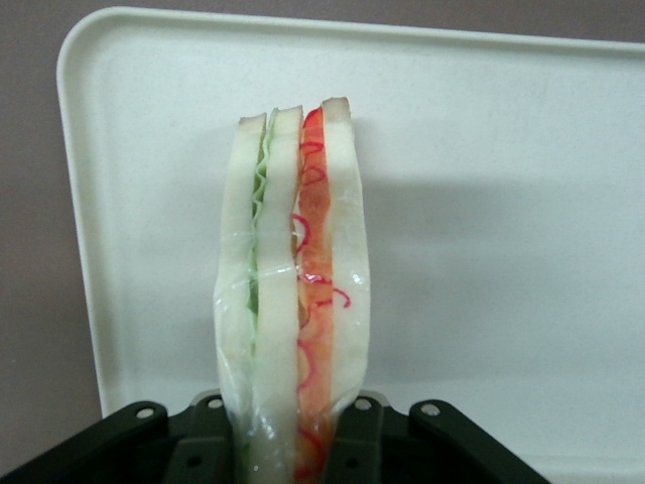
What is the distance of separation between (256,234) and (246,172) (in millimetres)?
26

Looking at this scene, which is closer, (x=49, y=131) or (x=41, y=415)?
(x=49, y=131)

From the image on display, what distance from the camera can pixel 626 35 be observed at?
185 mm

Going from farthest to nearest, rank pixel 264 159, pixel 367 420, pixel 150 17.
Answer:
1. pixel 150 17
2. pixel 264 159
3. pixel 367 420

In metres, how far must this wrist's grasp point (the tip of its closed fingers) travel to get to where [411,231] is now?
0.10

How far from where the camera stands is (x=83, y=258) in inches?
8.11

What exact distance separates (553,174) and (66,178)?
25.5cm

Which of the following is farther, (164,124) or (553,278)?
(553,278)

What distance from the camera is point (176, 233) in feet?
0.69

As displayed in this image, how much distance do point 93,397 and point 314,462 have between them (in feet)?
0.66

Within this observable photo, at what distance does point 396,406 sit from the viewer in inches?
9.67

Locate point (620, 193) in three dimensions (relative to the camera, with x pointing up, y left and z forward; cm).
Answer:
(2.9, -15.7, 20.7)

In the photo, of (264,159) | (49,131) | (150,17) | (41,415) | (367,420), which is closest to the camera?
(367,420)

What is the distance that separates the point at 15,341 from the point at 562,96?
1.084 ft

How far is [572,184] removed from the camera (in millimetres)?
205

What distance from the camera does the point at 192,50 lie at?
0.598 ft

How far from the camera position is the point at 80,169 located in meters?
0.20

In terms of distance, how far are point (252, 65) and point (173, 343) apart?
160mm

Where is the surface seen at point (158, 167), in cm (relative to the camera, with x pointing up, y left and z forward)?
(4.0, 8.5, 19.9)

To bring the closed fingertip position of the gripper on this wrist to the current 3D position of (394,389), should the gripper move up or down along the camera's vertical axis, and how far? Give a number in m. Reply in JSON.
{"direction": "down", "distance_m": 0.036}

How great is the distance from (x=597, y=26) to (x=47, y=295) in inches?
12.50

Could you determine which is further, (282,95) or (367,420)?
(282,95)

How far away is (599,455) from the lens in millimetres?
262

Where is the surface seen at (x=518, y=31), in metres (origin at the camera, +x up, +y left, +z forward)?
(0.102, -0.091, 0.183)

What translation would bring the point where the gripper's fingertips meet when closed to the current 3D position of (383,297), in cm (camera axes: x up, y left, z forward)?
(2.4, -4.5, 5.9)

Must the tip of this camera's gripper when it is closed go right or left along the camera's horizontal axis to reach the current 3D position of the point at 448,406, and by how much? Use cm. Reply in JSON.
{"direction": "right", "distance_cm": 4.8}

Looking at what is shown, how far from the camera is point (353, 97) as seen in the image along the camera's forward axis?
190 millimetres
